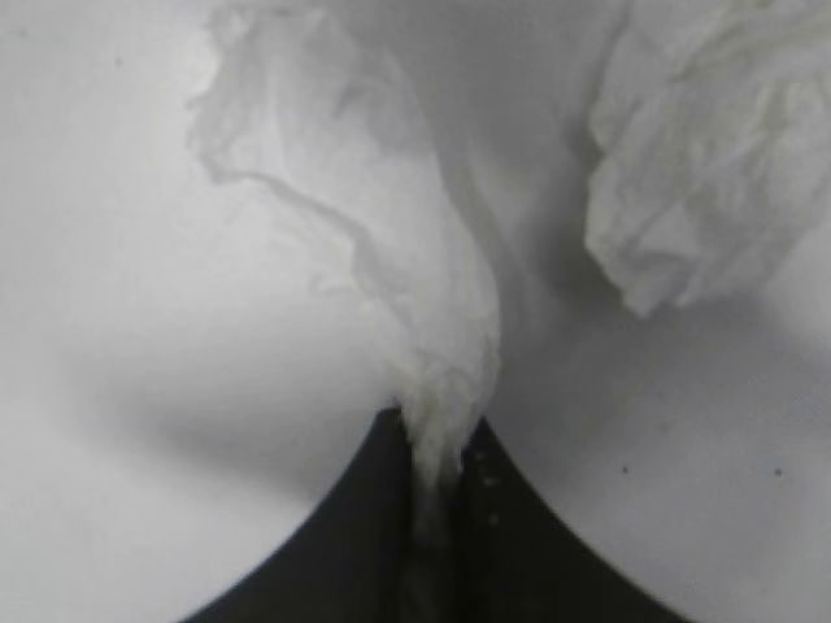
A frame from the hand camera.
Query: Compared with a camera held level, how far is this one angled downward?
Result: 70 deg
